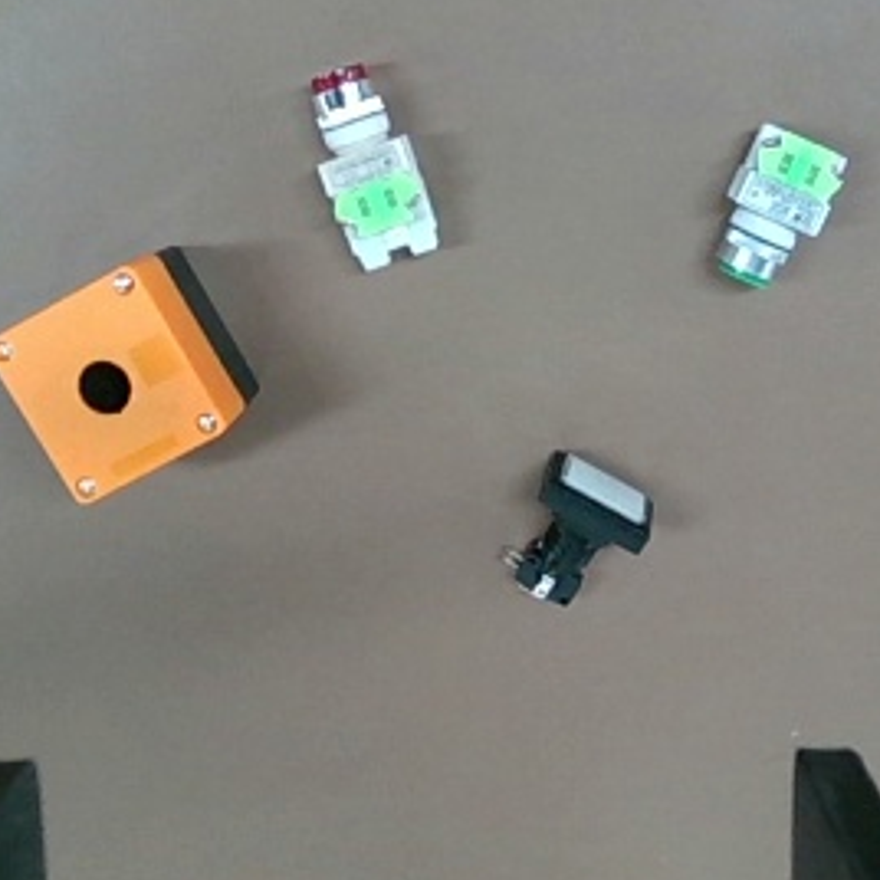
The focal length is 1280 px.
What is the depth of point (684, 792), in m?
0.597
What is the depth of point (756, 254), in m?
0.525
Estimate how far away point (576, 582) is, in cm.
56.5
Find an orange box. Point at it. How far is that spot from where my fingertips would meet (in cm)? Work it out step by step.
Where the fingertips would meet: at (426, 784), depth ~ 16.4 cm
Orange box: at (126, 372), depth ~ 50.5 cm
Forward = object depth - fingertip depth = 50.5 - 16.4 = 34.1 cm
Right of the fingertips ~ -14.0 cm
Down from the fingertips ~ -3.5 cm
Distance = sqrt(forward**2 + right**2 + down**2) = sqrt(34.1**2 + (-14.0)**2 + (-3.5)**2) = 37.0 cm
